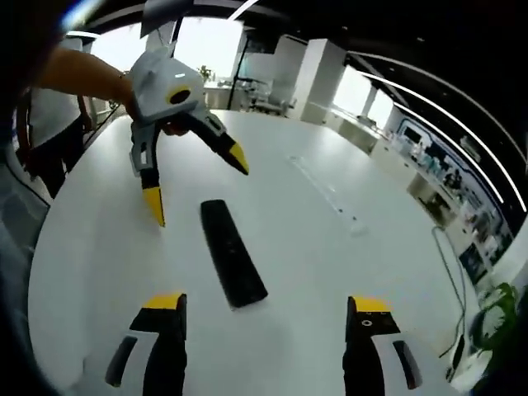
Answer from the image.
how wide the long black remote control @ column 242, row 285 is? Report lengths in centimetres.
4.0 cm
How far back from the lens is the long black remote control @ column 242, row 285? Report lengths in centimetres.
16.8 cm
